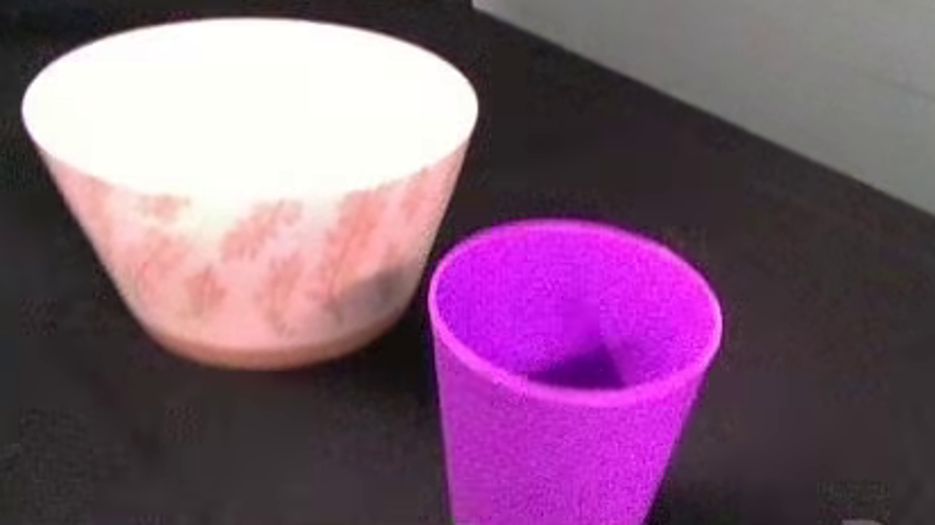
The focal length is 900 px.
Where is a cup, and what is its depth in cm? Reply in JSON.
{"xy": [567, 408], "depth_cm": 17.3}
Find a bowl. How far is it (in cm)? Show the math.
Location: (250, 193)
Opposite edges: (62, 193), (451, 193)
Apparent span = 451 - 62 = 389 px
Real span ≈ 10.7 cm
Distance from the camera = focal length * real span / apparent span = 900 * 10.7 / 389 = 24.8 cm
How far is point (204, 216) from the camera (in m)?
0.229
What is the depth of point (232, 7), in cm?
56.9
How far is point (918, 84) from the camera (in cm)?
72.8
